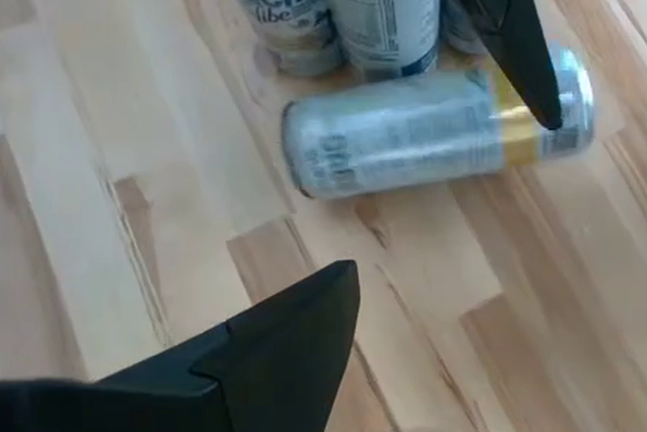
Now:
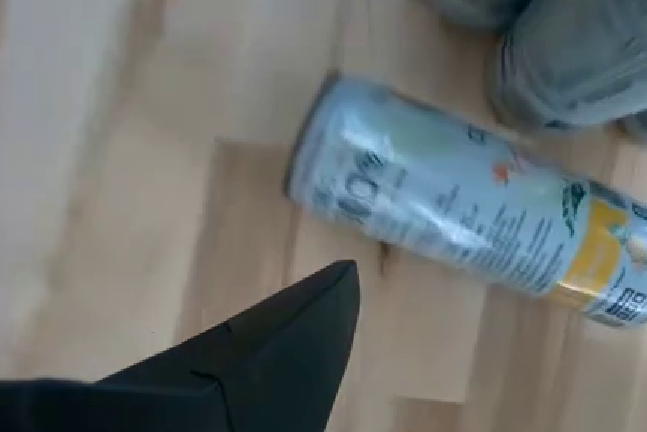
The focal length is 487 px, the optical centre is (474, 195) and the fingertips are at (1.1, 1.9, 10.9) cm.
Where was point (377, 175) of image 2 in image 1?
[341, 148]
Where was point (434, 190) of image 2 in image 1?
[383, 135]
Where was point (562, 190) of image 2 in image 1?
[464, 76]
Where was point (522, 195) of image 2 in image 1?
[443, 95]
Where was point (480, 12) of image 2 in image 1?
[321, 50]
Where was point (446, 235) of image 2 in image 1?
[410, 157]
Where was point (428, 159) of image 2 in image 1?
[367, 113]
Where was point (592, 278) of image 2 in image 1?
[524, 123]
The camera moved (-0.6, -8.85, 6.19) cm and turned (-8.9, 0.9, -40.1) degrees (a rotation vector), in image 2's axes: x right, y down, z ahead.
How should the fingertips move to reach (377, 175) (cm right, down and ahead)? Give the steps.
In image 1: (341, 148)
Lens distortion: small
With the camera's turn undone = (341, 148) rotated by (8.9, -0.9, 40.1) degrees = (418, -6)
Disparity in y = -6 - 175 = -181 px
Pixels from centre = -6 - 195 = -201 px
Depth = (focal length · move down - pixels from centre · move ahead) / disparity = (487 · (-8.85) - (-201) · 6.19) / (-181) = (-4309.95 - (-1244.19)) / (-181) = -3065.76 / (-181) = 16.9 cm
Right of the camera = (x - centre x) · depth / focal length = (377 - 474) · 16.9 / 487 = -3.4 cm
Down from the camera = (y - centre y) · depth / focal length = (175 - 195) · 16.9 / 487 = -0.7 cm
Offset = (right, down, depth) - fingertips = (-3.4, -0.7, 16.9) - (1.1, 1.9, 10.9) = (-4.5, -2.6, 6.0) cm
Would closing now pinch that exact spot? no
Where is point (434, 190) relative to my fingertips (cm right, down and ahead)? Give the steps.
In image 1: (383, 135)
Lens distortion: small
With the camera's turn undone = (383, 135) rotated by (8.9, -0.9, 40.1) degrees = (461, 12)
Disparity in y = 12 - 190 = -178 px
Pixels from centre = 12 - 195 = -183 px
Depth = (focal length · move down - pixels from centre · move ahead) / disparity = (487 · (-8.85) - (-183) · 6.19) / (-178) = (-4309.95 - (-1132.77)) / (-178) = -3177.18 / (-178) = 17.8 cm
Right of the camera = (x - centre x) · depth / focal length = (434 - 474) · 17.8 / 487 = -1.5 cm
Down from the camera = (y - centre y) · depth / focal length = (190 - 195) · 17.8 / 487 = -0.2 cm
Offset = (right, down, depth) - fingertips = (-1.5, -0.2, 17.8) - (1.1, 1.9, 10.9) = (-2.6, -2.1, 6.9) cm
Would closing now pinch that exact spot? no
